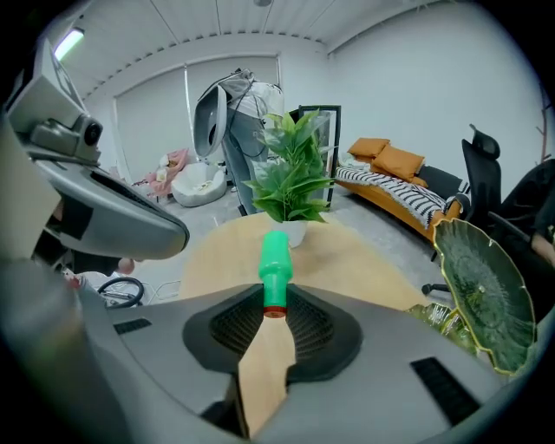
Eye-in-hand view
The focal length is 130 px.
Which is closer to the camera if you compare pixel 388,226 and the green bottle @ 274,259?

green bottle @ 274,259

Which is closer to the camera if you compare pixel 179,146 and pixel 248,259?

pixel 248,259

Which is closer to the camera if you compare pixel 316,146 and pixel 298,251?

pixel 316,146

Camera distance of pixel 351,281? Use centimeters. Just the number.

24.9

How far does pixel 286,212 lie from the point of view of this shot? Use centimeters. Just the number.

27.9

